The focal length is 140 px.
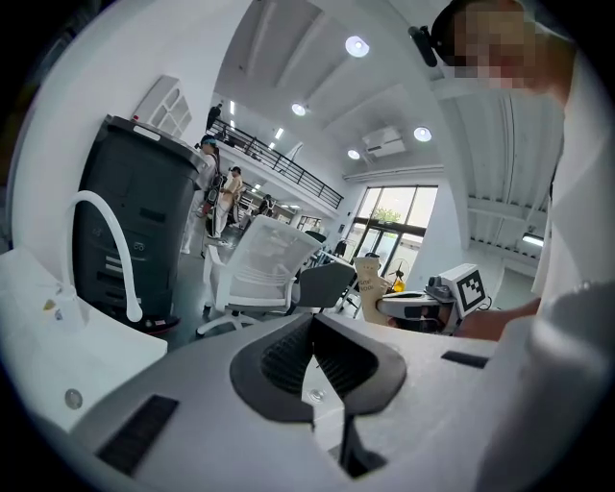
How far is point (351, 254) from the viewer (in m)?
5.874

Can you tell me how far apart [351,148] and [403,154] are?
210.6 cm

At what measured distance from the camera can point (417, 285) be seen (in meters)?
3.355

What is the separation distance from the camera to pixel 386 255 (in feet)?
15.650

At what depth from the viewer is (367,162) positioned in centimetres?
546.8

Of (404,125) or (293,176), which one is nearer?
(404,125)

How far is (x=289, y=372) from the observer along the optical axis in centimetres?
7.1

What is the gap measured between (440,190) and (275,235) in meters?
5.297

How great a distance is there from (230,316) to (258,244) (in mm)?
648

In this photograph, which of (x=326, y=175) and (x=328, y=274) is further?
(x=326, y=175)

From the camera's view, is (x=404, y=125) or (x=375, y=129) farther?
(x=375, y=129)

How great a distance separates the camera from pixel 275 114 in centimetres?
424.9

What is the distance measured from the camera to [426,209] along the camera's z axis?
3.971 m

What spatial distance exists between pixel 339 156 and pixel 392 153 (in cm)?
242.3

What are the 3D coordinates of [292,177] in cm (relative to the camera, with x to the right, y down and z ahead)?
(-67.9, -272.6, 570.5)

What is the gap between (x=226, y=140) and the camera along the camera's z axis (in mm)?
4251

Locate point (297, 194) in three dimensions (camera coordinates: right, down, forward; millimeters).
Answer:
(-480, -2009, 5849)
